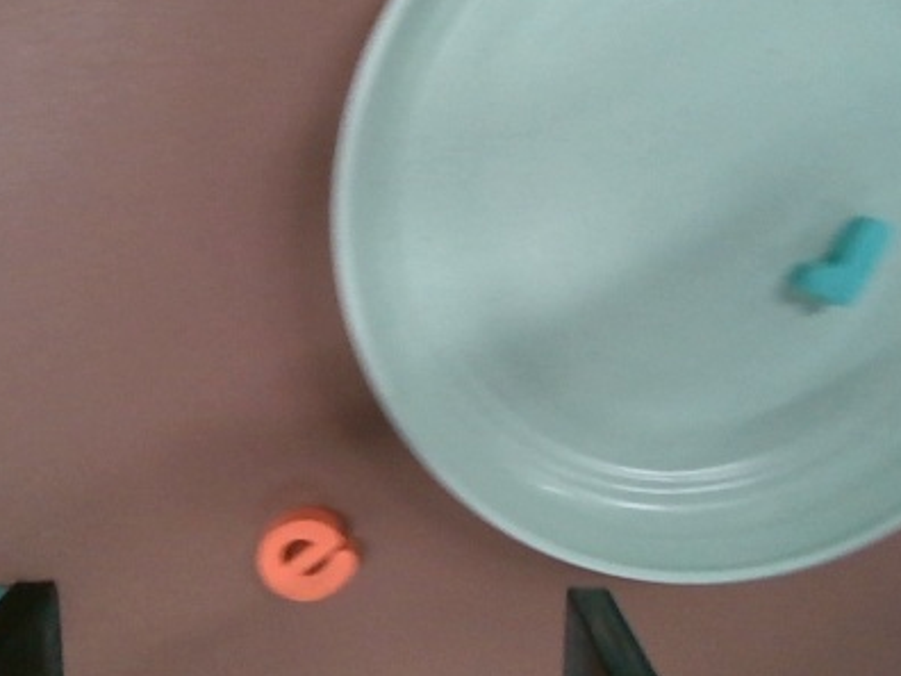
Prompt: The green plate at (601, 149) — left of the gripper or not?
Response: No.

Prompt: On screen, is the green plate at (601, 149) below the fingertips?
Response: No.

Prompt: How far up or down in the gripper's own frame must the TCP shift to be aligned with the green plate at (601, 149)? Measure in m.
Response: You'd move 0.088 meters up.

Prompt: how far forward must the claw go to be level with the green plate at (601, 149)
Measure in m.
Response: It's 0.075 meters.

